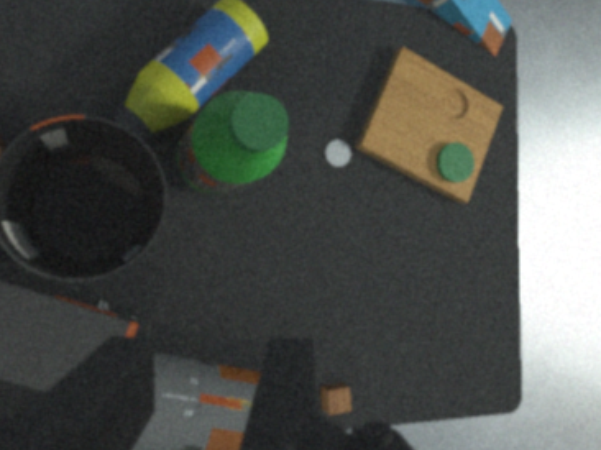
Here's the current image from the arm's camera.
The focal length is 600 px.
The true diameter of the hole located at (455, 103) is 1 inch.
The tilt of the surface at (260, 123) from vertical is 90°.
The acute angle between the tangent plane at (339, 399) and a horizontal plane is 1°.
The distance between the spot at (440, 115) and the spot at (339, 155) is 4 inches.
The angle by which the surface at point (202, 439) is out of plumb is 76°.
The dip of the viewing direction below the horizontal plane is 73°.
